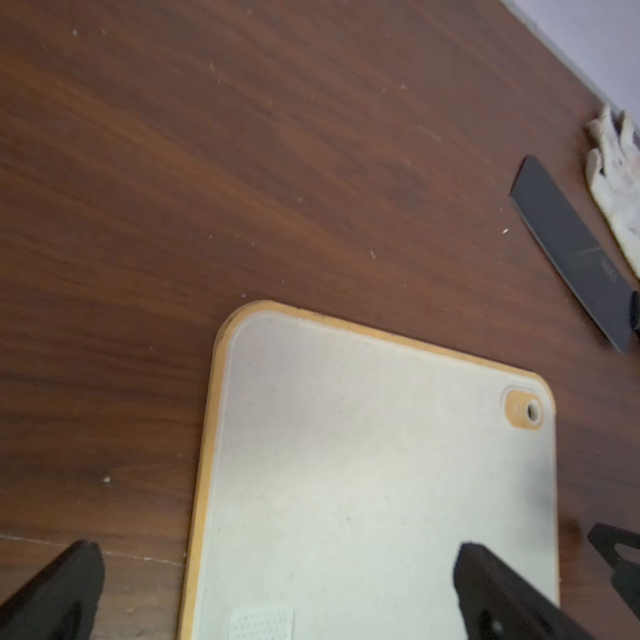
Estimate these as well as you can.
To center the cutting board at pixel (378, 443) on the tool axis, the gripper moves 0.05 meters right and 0.05 meters down.
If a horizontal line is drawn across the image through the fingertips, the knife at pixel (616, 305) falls above it.
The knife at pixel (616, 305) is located 0.41 meters from the end effector's fingertips.
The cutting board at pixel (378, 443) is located 0.11 meters from the end effector's fingertips.
